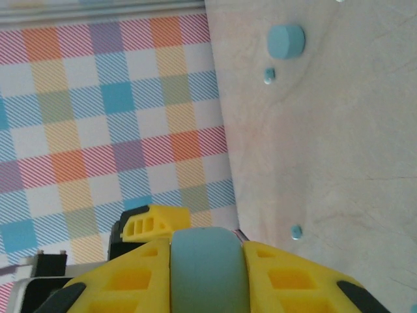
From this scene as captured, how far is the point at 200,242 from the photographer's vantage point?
8.1cm

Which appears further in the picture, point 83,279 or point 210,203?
point 210,203

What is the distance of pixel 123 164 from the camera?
2.549ft

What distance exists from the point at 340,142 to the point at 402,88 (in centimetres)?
8.9

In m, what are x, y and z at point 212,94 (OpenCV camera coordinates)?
(0.023, -0.199, 0.809)

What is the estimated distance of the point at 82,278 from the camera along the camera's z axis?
0.066 m

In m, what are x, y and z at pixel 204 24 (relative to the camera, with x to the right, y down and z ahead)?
(-0.004, -0.412, 0.789)

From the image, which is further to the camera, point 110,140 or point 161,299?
point 110,140

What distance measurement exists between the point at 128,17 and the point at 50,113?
0.360 metres

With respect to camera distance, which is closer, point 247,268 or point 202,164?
point 247,268

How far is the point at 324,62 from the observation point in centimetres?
28.5

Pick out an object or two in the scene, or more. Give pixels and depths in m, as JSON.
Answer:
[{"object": "case", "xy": [209, 267], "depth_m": 0.074}]

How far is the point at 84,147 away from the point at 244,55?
0.529 m

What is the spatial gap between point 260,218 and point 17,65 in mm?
774

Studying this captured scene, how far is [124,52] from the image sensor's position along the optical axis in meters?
0.755

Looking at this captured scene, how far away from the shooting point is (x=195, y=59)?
79.2cm

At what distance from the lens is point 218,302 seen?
71mm

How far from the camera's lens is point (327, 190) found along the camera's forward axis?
324mm
